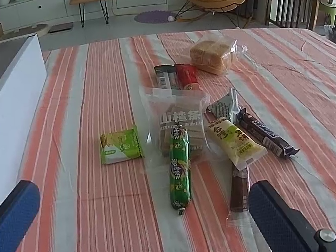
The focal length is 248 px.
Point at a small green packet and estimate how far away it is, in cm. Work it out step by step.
Position in the image: (121, 145)
Edges: (100, 150), (139, 141)
Apparent size = √((139 − 100)² + (150 − 141)²) = 40 px
Physical size ≈ 5.2 cm
Distance from the camera = focal length × physical size / apparent size = 248 × 5.2 / 40 = 32.2 cm
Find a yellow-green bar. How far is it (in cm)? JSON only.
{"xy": [235, 143], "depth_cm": 27.5}
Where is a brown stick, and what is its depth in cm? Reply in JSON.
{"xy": [240, 190], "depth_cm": 24.1}
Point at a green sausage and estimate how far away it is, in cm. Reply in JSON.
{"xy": [179, 168], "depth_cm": 25.7}
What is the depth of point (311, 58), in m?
0.533
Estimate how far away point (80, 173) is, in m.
0.294
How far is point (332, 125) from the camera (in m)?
0.328
